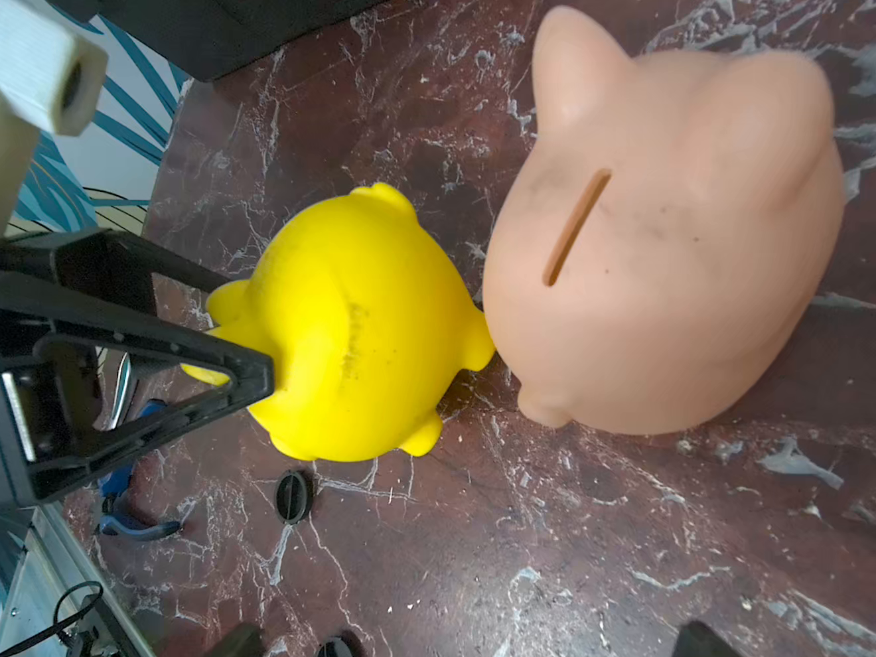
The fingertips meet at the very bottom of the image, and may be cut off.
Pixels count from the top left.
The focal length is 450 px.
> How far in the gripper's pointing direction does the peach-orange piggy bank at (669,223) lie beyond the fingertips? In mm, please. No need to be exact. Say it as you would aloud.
fifty-six millimetres
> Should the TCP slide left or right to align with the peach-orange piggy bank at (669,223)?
right
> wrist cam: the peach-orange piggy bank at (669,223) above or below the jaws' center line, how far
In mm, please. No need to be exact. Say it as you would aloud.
up: seventy-three millimetres
